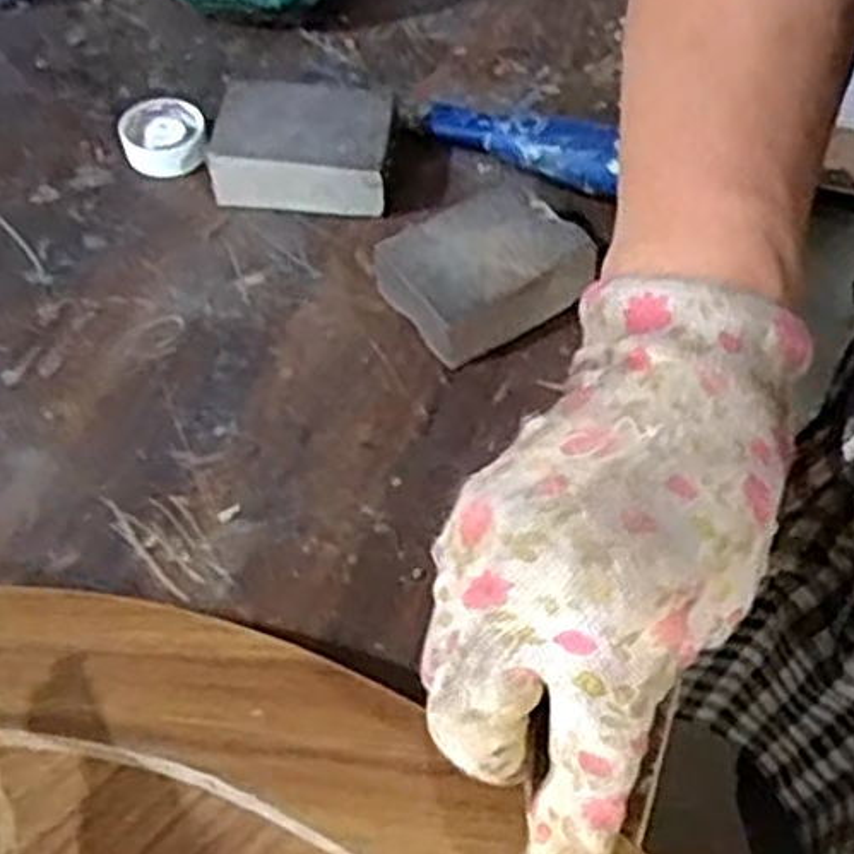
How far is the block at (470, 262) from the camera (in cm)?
42.5
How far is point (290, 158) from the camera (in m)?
0.45
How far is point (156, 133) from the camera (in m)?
0.46
